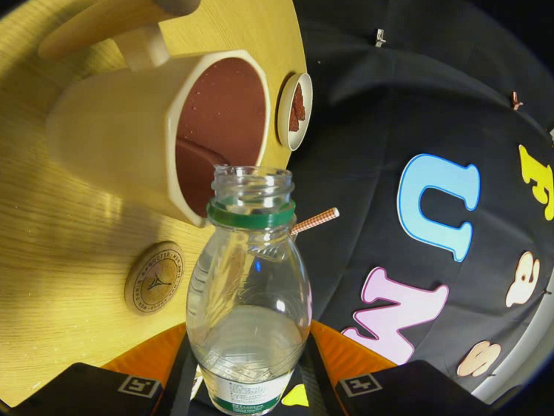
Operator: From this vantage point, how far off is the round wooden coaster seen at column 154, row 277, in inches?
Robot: Depth: 8.3 in.
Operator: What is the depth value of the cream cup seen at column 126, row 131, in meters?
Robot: It's roughly 0.059 m from the lens.
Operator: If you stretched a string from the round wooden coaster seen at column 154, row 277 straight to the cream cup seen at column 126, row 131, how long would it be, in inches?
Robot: Straight line: 7.9 in.
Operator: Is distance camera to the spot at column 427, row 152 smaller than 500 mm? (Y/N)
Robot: N
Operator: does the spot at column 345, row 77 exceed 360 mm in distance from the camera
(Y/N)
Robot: Y
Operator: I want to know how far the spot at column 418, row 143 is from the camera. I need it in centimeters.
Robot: The spot at column 418, row 143 sits about 62.8 cm away.
